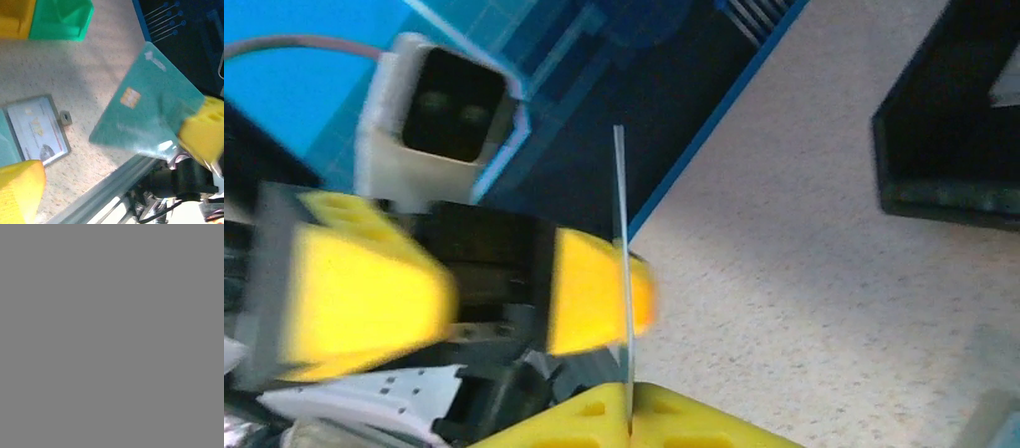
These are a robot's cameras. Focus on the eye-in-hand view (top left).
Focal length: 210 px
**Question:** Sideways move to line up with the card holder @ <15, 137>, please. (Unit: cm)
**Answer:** It comes to 15.9 cm left.

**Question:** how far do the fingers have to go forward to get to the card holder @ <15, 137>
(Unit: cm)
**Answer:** The card holder @ <15, 137> is 14.4 cm ahead.

